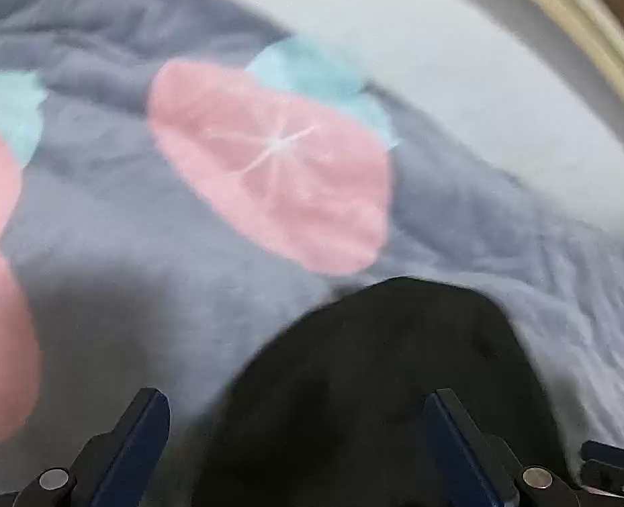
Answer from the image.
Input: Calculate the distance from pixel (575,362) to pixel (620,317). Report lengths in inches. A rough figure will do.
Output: 7 in.
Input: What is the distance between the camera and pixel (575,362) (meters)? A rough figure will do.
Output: 0.37 m.
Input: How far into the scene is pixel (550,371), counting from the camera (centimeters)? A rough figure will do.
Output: 34 cm.
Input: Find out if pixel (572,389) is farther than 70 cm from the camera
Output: No.
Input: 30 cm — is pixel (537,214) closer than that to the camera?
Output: No.
